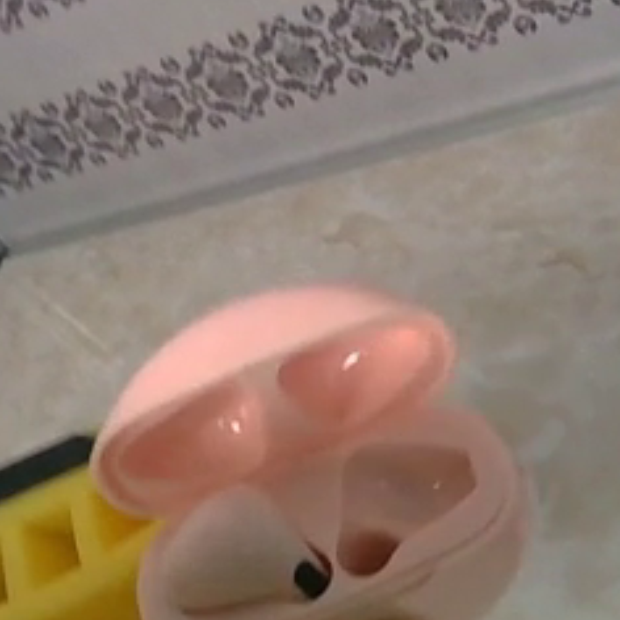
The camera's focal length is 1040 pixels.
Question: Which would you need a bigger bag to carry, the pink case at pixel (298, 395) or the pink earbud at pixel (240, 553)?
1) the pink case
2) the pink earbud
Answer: 1

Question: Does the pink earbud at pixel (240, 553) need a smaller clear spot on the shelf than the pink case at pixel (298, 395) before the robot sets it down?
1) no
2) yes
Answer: 2

